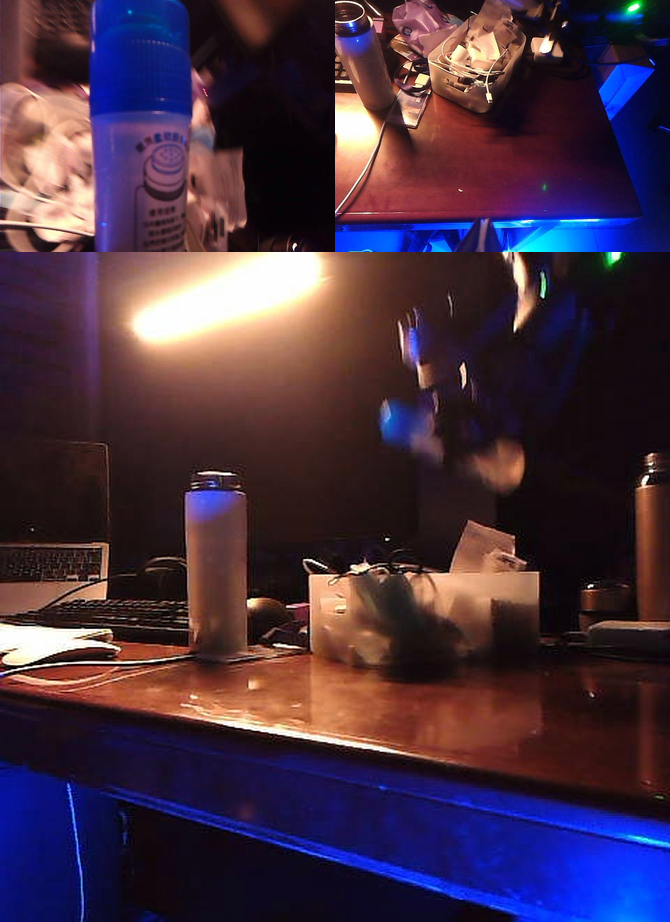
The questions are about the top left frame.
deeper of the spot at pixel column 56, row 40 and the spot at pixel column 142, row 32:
The spot at pixel column 56, row 40.
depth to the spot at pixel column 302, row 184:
455 millimetres.
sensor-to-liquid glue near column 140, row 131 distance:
68 millimetres.
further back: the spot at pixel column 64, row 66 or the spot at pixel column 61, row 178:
The spot at pixel column 64, row 66.
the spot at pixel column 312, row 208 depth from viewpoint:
433 millimetres.
